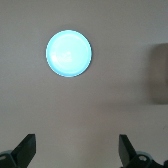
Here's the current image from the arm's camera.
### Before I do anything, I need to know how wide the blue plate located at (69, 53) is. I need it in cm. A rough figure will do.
About 19 cm.

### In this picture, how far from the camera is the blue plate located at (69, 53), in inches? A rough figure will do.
Estimated at 23 in.

